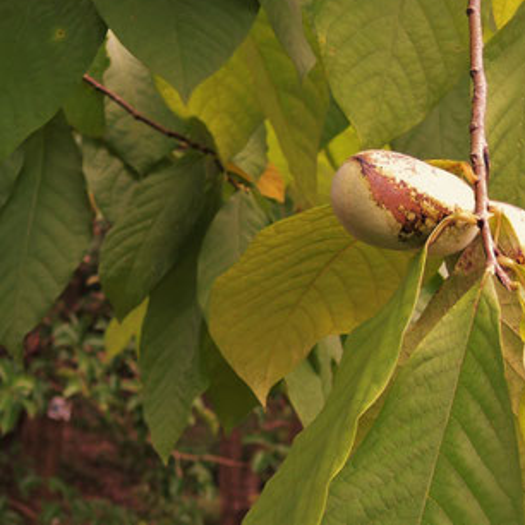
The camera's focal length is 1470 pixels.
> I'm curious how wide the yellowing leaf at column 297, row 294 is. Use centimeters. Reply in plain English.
I'd estimate 7.0 centimetres.
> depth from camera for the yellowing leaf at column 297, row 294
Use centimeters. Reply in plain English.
About 85.7 centimetres from the camera.
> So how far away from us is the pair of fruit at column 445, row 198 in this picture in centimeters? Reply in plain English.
72.6 centimetres or so.
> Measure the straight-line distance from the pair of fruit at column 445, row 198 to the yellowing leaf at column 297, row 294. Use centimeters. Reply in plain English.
Around 16.5 centimetres.
